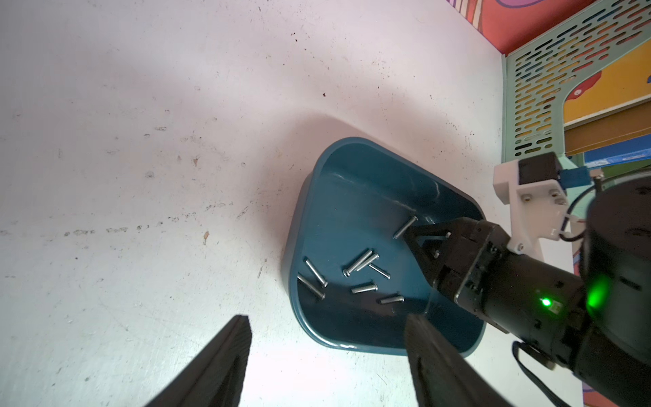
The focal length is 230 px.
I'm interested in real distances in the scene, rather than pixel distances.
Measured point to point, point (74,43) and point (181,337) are 23 centimeters apart.
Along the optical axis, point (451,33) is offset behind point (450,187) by 15 centimeters.
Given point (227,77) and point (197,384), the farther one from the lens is point (227,77).
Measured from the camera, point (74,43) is 17 centimeters away.
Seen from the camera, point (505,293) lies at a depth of 18 centimeters.
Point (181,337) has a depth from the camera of 18 centimeters.
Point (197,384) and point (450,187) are 27 centimeters apart.
